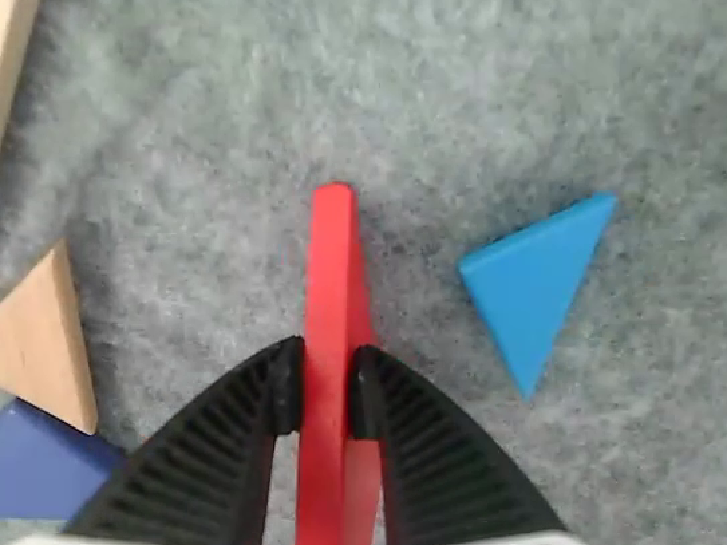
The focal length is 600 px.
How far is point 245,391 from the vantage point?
108 millimetres

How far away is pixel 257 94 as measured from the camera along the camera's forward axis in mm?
119

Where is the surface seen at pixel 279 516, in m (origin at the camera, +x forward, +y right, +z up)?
(0.161, -0.022, -0.064)

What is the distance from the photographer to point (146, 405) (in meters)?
0.15

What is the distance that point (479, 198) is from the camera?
12.8 cm

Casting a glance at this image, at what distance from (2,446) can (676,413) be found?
16.0cm

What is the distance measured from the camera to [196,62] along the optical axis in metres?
0.12

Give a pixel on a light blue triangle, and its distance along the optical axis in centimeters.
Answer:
[532,285], 12.6 centimeters

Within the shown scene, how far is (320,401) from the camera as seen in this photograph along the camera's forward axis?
0.12 metres

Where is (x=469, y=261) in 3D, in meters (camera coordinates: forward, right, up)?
(0.127, 0.022, 0.002)

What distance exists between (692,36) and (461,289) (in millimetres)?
68

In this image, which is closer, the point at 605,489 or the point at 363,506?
the point at 363,506

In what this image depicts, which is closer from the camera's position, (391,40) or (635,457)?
(391,40)

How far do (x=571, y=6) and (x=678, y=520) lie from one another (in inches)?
5.32

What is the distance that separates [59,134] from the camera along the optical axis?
12.2 centimetres

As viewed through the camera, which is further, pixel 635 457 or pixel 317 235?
pixel 635 457

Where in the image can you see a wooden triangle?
(35, 339)

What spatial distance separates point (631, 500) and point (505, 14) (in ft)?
0.41

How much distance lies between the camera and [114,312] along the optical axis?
0.451 feet

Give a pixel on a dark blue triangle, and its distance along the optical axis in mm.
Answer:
[19, 466], 142 mm
